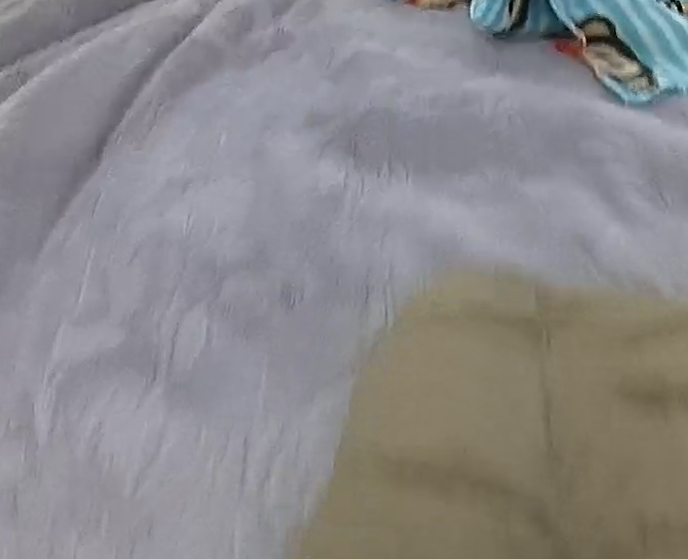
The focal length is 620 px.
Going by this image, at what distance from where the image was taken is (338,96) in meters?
0.328

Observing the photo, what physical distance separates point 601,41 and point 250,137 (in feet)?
0.685

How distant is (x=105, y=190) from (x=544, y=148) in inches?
8.32

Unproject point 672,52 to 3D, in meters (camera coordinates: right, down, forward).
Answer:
(0.188, -0.151, 0.325)

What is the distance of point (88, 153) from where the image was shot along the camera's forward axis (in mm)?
319

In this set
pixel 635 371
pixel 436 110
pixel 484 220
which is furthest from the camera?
pixel 436 110

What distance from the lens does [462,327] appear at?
0.609 ft

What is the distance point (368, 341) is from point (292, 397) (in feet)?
0.111

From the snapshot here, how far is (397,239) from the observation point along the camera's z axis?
25.2 cm

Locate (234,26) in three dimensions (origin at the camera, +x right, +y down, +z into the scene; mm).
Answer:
(-77, -176, 398)

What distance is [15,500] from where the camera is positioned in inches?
7.32

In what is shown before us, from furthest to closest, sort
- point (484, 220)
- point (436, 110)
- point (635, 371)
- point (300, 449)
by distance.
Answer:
point (436, 110) > point (484, 220) > point (300, 449) > point (635, 371)

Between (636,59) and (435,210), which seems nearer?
(435,210)

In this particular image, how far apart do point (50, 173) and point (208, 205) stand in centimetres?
9.8

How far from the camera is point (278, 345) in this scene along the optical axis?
222 millimetres

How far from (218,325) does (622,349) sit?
143 millimetres

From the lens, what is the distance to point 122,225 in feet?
0.911

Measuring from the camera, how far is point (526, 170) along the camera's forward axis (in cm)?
26.7

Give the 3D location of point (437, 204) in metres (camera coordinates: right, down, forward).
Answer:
(0.039, -0.032, 0.263)

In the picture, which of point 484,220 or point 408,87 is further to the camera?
point 408,87

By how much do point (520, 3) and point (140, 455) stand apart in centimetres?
30.4

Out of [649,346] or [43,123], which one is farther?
[43,123]

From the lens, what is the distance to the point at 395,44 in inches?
14.16
